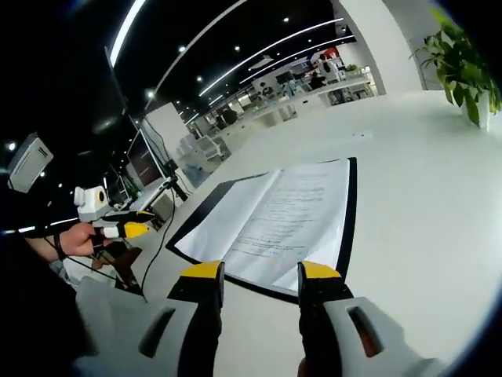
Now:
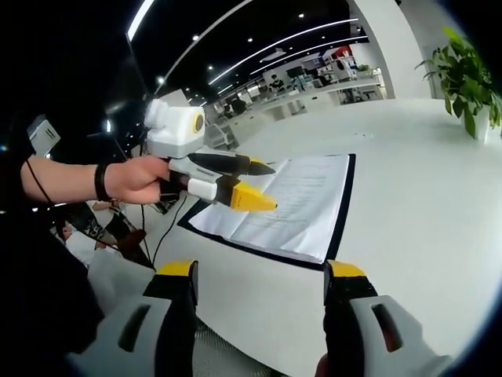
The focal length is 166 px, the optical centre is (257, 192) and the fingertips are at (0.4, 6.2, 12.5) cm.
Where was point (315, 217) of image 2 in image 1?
[315, 241]
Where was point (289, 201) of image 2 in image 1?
[283, 221]
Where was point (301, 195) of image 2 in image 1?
[297, 212]
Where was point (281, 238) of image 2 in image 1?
[274, 270]
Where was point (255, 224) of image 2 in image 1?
[244, 251]
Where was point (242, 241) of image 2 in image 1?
[231, 273]
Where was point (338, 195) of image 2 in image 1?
[341, 208]
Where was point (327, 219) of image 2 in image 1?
[330, 241]
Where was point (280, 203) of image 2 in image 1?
[273, 223]
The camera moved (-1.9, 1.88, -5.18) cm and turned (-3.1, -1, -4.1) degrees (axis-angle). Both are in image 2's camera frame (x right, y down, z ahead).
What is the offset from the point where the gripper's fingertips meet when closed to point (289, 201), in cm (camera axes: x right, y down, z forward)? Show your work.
Same point in image 1: (283, 221)
Lens distortion: small
Without the rotation = (283, 221) rotated by (3.1, 1, 4.1) degrees = (284, 214)
Parallax in y = 214 - 201 = 13 px
Pixels from centre = 214 - 192 = 22 px
Depth = (focal length * move down - pixels from centre * move ahead) / parallax = (166 * 1.88 - 22 * (-5.18)) / 13 = (312.08 - (-113.96)) / 13 = 426.04 / 13 = 32.8 cm
Right of the camera: about 6.6 cm
Down from the camera: about 1.8 cm
Offset = (right, down, depth) - fingertips = (6.6, 1.8, 32.8) - (0.4, 6.2, 12.5) = (6.2, -4.4, 20.3) cm
Between the fingers? no
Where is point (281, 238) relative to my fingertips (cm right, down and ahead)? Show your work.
Same point in image 1: (274, 270)
Lens distortion: too large to triangulate
Estimated depth: about 25.5 cm
Right of the camera: about 3.8 cm
Down from the camera: about 7.3 cm
Offset = (right, down, depth) - fingertips = (3.8, 7.3, 25.5) - (0.4, 6.2, 12.5) = (3.4, 1.1, 13.0) cm
Between the fingers? no
